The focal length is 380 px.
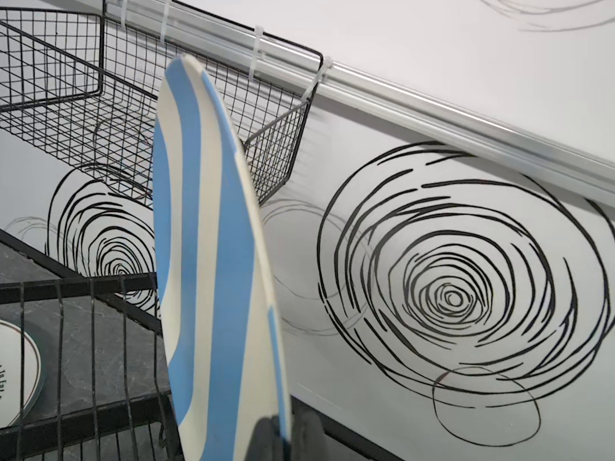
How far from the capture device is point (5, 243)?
2.114 ft

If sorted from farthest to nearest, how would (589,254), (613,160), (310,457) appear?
(589,254), (613,160), (310,457)

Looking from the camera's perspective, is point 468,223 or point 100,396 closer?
point 468,223

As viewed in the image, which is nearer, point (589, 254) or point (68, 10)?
point (589, 254)

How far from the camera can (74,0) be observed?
1.368ft

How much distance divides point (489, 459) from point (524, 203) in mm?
328

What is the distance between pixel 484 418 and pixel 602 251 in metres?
0.24

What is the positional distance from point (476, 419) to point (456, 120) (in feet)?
1.18

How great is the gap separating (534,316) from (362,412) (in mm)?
261

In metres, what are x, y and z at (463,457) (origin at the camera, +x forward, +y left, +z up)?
(0.531, -0.205, -0.280)

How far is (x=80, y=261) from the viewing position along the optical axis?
64.5 centimetres

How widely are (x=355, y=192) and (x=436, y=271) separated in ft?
0.41

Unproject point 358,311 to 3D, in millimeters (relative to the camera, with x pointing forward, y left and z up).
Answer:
(507, -65, -98)

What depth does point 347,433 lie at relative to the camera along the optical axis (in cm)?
56.8

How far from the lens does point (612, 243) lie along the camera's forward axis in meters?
0.38

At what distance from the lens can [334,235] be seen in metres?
0.48

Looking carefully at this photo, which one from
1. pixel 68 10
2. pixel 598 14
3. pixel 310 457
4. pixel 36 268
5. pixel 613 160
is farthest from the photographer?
pixel 36 268

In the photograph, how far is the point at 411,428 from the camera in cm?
54.3

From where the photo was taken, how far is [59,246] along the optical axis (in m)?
0.65

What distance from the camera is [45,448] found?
1.275 ft

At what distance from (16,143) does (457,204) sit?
67.9 cm

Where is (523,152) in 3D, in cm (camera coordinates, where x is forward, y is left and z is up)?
(34.8, -18.9, 6.5)
